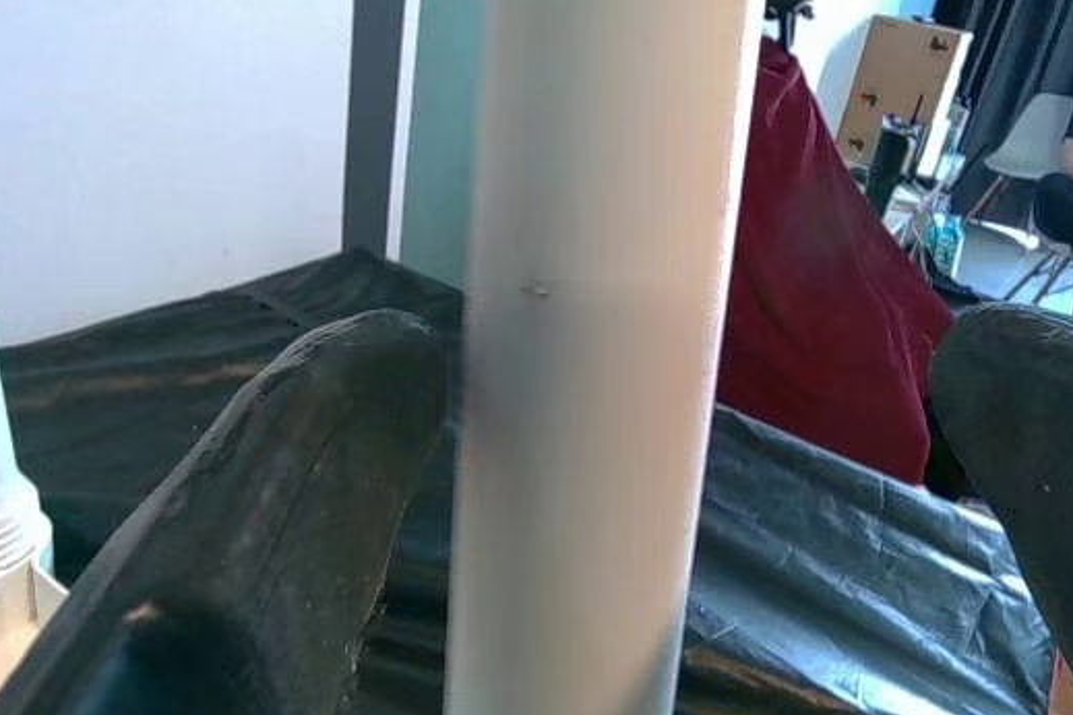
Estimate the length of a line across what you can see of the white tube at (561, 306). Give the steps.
Real span ≈ 2.9 cm
Edge pixels: (470, 301), (719, 317)
Span in pixels = √((719 - 470)² + (317 - 301)²) = 250 px
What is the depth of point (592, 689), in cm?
10.1
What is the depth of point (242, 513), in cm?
6.0
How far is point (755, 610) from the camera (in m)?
0.527
